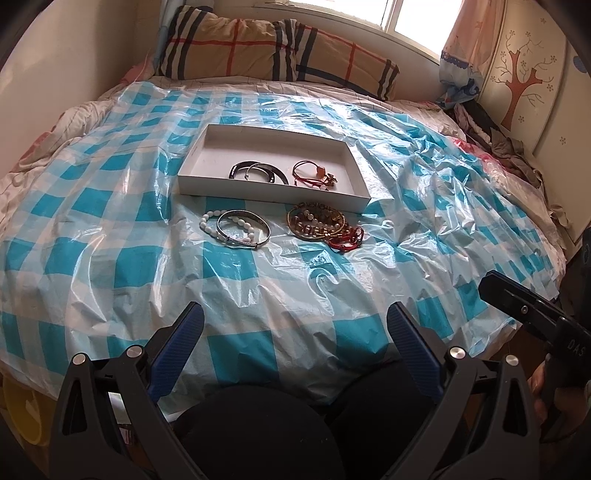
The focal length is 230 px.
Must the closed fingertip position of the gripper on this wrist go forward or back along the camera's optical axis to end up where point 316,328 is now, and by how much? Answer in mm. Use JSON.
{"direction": "forward", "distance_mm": 55}

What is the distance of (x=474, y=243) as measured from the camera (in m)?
0.309

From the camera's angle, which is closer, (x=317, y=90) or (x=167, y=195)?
(x=167, y=195)

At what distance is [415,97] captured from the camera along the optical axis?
1.069 m

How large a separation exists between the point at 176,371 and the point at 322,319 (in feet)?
0.463

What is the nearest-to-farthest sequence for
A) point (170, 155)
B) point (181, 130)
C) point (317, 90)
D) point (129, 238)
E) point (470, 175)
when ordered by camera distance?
point (129, 238) < point (170, 155) < point (181, 130) < point (470, 175) < point (317, 90)

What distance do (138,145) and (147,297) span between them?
34.2 centimetres

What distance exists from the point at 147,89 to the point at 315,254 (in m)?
0.809

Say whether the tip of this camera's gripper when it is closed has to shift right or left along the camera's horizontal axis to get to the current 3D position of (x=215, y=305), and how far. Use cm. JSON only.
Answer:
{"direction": "left", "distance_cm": 6.7}

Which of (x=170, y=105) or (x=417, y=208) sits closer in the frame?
(x=417, y=208)

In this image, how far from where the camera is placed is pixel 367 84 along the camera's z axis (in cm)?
92.0

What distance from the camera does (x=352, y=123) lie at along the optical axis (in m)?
0.649

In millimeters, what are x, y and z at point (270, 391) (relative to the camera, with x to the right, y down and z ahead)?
(-20, 125, 159)

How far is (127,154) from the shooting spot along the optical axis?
1.055 ft

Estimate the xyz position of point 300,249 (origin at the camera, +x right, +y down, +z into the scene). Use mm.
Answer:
(7, 10, 273)

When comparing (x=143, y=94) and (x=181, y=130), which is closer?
(x=181, y=130)

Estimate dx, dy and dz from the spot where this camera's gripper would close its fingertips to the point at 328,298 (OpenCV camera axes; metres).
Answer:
(0.035, 0.023, 0.088)

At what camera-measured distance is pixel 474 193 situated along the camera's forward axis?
0.484 metres

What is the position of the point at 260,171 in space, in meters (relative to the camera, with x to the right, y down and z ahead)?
(-0.056, -0.117, 0.371)

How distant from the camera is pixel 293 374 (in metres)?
0.168

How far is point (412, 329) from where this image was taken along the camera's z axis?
8.4 cm

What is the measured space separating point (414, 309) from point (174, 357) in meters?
0.239

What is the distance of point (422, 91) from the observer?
3.421 ft

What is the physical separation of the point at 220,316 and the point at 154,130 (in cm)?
46.8

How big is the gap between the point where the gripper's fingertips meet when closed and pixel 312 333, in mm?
70

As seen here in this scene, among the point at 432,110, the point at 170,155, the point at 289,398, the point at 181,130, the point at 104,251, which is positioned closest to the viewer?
the point at 289,398

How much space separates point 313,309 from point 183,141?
1.408 ft
